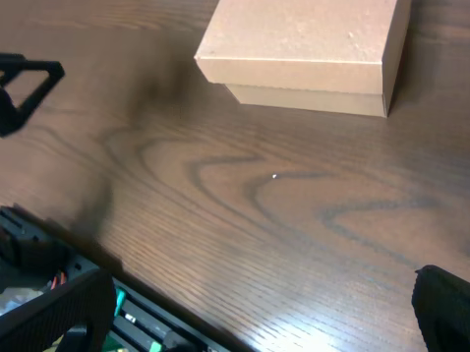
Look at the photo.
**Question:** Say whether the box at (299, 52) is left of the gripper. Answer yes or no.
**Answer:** no

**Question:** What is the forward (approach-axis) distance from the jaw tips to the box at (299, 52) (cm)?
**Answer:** 24.1

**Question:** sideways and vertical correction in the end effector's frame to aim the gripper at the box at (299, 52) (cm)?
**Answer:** right: 3.4, then up: 5.1

